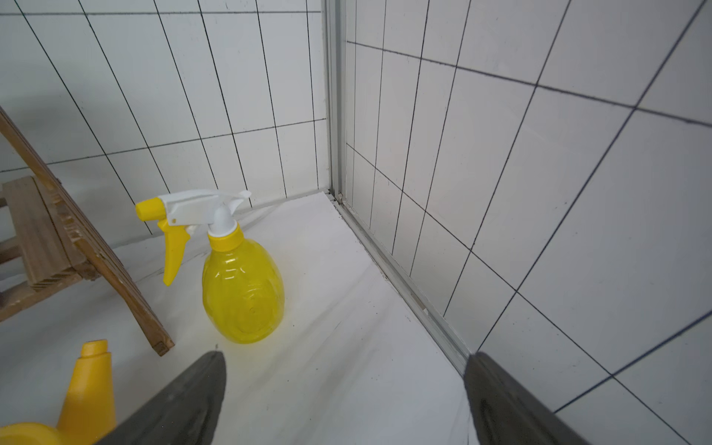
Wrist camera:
Sideways move to line up with the yellow watering can, please.
A. left: 17.6 centimetres
B. right: 17.6 centimetres
A. left: 17.6 centimetres
Check the wrist cam and decide if the hand goes up or down to aim at the yellow watering can.
A. up
B. down
B. down
Tell me how much farther the gripper must advance to line up with the yellow watering can.
A. 3.1 centimetres
B. 6.0 centimetres
A. 3.1 centimetres
